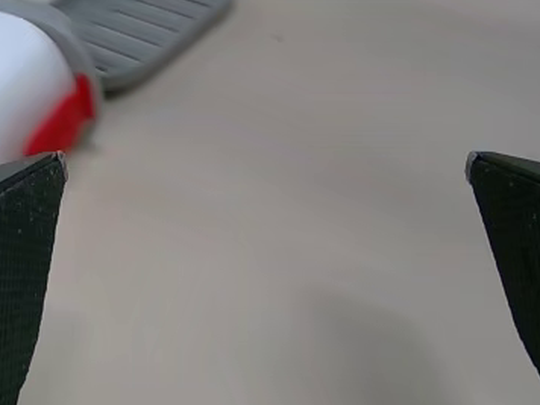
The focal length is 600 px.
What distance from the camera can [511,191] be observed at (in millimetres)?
92

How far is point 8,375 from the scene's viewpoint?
7.4 centimetres

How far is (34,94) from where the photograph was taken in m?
0.143

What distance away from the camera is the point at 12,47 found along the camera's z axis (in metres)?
0.142

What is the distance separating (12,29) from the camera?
0.145 metres

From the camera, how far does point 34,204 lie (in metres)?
0.085

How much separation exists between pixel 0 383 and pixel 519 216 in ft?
0.244

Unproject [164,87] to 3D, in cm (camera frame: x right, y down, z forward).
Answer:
(-3.5, -3.8, 19.2)

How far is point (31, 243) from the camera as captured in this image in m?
0.083

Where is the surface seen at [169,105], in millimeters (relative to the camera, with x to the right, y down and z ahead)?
(-32, -31, 185)

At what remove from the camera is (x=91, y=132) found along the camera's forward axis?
17.6 centimetres

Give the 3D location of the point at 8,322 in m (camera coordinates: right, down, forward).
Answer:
(-0.033, 0.015, 0.074)

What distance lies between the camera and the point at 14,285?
7.6cm
